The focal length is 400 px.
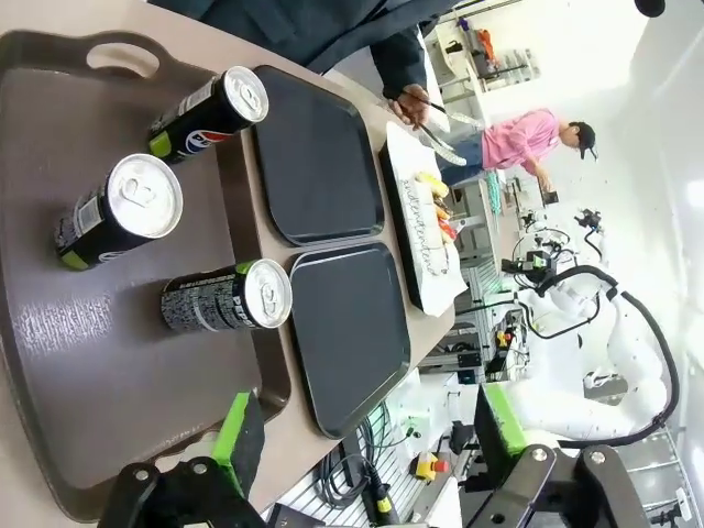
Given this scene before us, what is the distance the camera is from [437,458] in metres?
1.242

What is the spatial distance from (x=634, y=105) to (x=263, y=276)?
4455 mm

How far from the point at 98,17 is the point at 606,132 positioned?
437.1 centimetres

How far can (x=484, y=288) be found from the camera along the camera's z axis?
2877mm

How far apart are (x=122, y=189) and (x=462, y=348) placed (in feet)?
10.017

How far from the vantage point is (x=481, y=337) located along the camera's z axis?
2.913 m

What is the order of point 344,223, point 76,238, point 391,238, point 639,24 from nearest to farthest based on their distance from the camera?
point 76,238 < point 344,223 < point 391,238 < point 639,24

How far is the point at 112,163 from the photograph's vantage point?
0.304m

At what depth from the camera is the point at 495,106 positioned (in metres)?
3.906

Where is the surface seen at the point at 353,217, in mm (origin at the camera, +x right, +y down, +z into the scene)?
(3, -89, 675)

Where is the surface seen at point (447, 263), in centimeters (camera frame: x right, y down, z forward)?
(25.3, -1.6, 103.9)

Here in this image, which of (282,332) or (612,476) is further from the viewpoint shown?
(282,332)

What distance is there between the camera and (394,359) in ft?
2.373

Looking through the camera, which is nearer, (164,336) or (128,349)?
(128,349)

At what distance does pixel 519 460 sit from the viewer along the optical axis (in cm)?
8.4

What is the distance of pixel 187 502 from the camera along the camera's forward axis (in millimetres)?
84

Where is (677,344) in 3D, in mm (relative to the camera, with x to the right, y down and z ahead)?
(3445, 798, 3164)

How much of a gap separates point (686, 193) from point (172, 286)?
4.485 meters

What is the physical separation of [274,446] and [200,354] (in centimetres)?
14.8

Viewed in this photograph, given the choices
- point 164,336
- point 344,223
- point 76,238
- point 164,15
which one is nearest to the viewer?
point 76,238

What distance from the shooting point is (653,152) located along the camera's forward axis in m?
3.115

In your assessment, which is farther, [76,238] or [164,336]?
[164,336]

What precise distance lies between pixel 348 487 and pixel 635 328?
83.8cm
